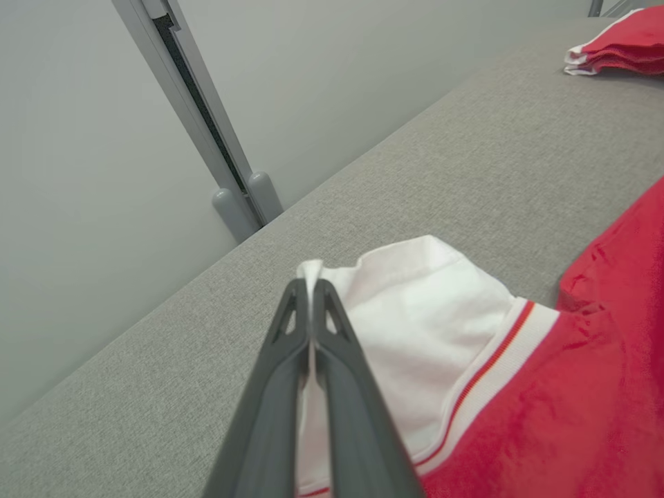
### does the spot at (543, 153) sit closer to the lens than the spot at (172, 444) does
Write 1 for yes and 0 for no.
0

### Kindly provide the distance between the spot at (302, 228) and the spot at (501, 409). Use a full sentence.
Measured in 3D, the distance from the spot at (302, 228) to the spot at (501, 409) is 19.8 centimeters.

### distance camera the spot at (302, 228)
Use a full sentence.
In this image, the depth of the spot at (302, 228) is roughly 29.7 centimeters.

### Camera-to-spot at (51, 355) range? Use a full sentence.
The distance between the lens and the spot at (51, 355) is 49.5 centimeters.

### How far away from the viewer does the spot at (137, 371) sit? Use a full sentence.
The spot at (137, 371) has a depth from the camera of 23.4 centimeters.

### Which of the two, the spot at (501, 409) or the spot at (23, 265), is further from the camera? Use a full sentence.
For the spot at (501, 409) versus the spot at (23, 265), the deeper object is the spot at (23, 265).

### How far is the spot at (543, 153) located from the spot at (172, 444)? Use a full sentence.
The actual distance between the spot at (543, 153) and the spot at (172, 444) is close to 35.9 centimeters.

